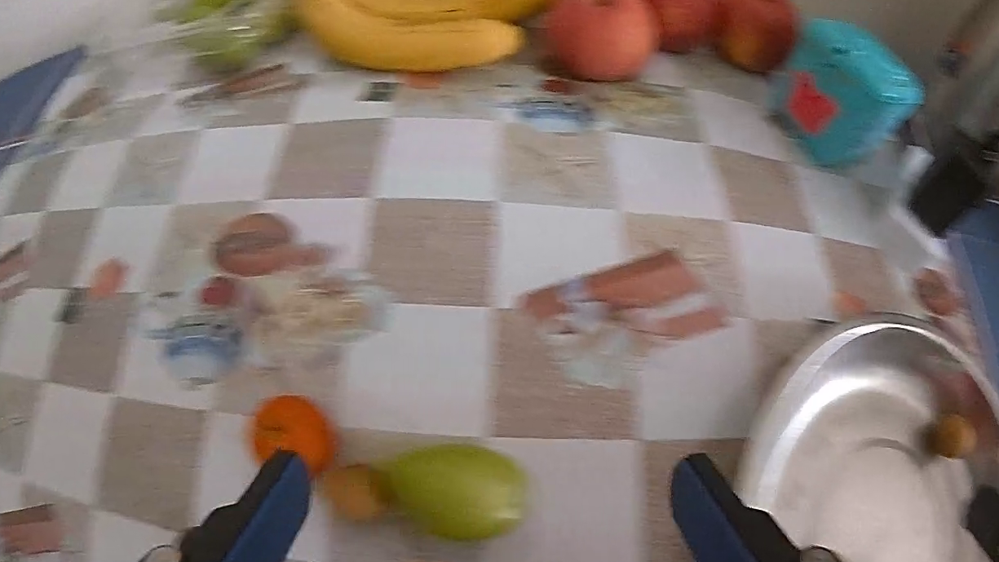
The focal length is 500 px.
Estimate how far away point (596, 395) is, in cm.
22.0
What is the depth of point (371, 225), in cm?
25.6
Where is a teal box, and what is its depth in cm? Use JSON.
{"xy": [842, 92], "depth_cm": 24.0}
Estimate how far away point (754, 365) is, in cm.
22.5
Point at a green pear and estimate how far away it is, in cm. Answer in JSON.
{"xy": [457, 489], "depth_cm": 16.9}
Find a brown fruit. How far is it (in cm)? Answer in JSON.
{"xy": [356, 489], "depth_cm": 17.9}
